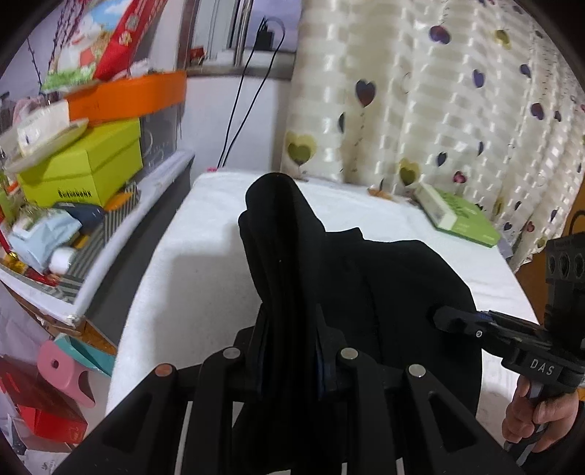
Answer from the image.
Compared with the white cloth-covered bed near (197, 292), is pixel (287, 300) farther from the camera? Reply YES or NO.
NO

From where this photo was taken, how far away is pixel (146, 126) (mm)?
313

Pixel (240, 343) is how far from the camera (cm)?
8.8

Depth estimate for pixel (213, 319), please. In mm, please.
196

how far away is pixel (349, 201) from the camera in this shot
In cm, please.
39.9

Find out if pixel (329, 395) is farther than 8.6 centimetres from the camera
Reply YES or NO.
NO

